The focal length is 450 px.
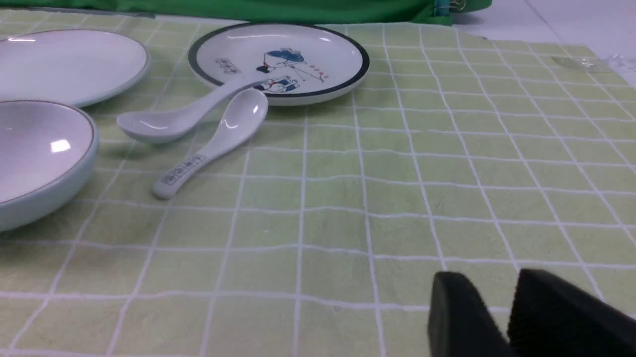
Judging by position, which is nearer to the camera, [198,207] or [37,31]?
[198,207]

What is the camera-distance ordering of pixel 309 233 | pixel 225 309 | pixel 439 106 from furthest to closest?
pixel 439 106 > pixel 309 233 > pixel 225 309

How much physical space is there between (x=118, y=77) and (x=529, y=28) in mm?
578

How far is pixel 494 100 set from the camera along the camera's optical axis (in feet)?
1.587

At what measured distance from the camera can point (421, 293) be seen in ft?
0.899

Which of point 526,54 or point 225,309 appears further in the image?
point 526,54

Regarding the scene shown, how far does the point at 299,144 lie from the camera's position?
1.295 feet

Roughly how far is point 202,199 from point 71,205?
0.088m

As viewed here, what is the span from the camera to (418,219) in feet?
1.073

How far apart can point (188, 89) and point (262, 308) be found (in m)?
0.279

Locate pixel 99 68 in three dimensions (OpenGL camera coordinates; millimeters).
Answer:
(-231, 120, -460)

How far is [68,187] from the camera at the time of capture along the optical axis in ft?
0.921

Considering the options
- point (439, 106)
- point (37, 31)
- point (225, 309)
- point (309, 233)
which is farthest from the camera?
point (37, 31)

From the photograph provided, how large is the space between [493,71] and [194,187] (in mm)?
388

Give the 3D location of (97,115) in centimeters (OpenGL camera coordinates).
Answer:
(-20.6, 6.4, -40.7)

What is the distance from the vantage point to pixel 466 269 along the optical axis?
292mm

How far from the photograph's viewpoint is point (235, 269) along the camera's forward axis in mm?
279

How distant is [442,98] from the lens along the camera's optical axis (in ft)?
1.575

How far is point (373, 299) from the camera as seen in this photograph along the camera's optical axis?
10.53 inches

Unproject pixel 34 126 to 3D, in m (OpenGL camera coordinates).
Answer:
(-0.212, 0.043, -0.327)

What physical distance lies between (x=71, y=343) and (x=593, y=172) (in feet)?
1.327

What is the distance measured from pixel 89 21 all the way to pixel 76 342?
473mm
